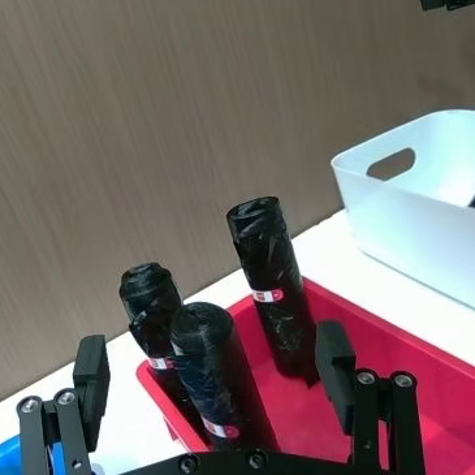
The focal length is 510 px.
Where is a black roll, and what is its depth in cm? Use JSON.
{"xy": [212, 366], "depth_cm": 29.6}
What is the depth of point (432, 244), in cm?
47.2
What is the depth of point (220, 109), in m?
0.61
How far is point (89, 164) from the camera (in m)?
0.56
